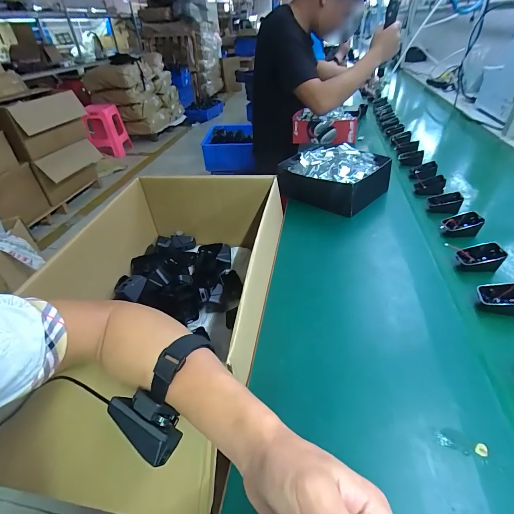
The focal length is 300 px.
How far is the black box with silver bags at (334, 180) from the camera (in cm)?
78.0
